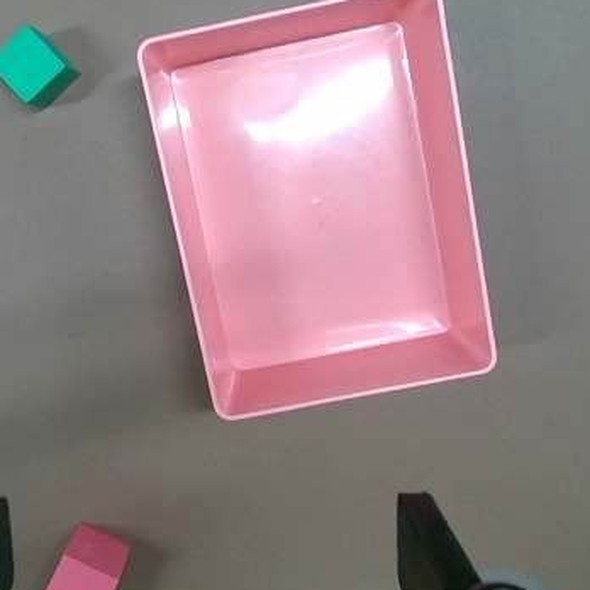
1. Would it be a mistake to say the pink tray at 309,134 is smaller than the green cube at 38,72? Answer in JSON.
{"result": "yes"}
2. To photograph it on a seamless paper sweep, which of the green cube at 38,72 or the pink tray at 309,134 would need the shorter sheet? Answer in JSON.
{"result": "the green cube"}
